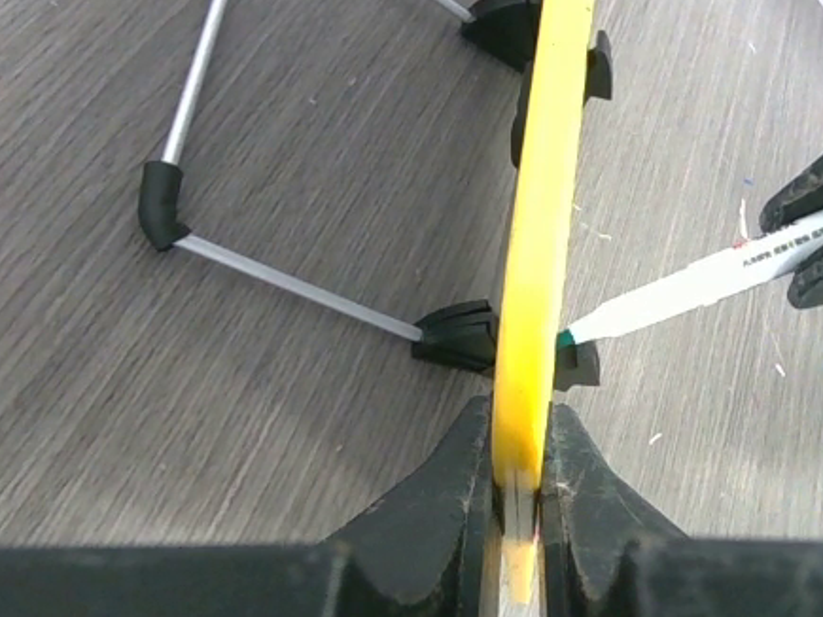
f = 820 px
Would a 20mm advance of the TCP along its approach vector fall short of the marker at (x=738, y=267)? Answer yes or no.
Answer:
Yes
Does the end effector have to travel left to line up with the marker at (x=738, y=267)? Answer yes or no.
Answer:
No
